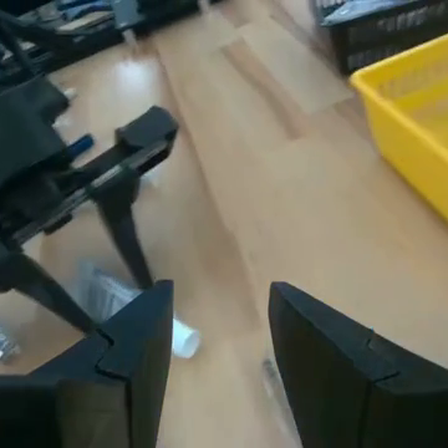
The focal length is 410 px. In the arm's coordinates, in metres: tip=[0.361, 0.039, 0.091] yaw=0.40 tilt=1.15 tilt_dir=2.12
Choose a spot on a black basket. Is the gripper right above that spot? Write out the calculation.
Black basket: pixel (383, 32)
Going straight down, the gripper lands at: (288, 421)
Offset right in the image ≈ 0.123 m
Offset up in the image ≈ 0.263 m
Image right, in the arm's axes = (cos(yaw), sin(yaw)) = (cos(0.40), sin(0.40)) = (0.921, 0.389)
Image up, in the arm's axes = (-sin(yaw), cos(yaw)) = (-0.389, 0.921)
Move = offset right × image right + offset up × image up = 0.123 × (0.921, 0.389) + 0.263 × (-0.389, 0.921) = (0.011, 0.290) m
Goal = tip + move = (0.361, 0.039) + (0.011, 0.290) = (0.372, 0.329) m
Length of the move = √(0.011² + 0.290²) = 0.290 m
Lined up (within 0.02 m)? 0.290 ≥ 0.02, so no
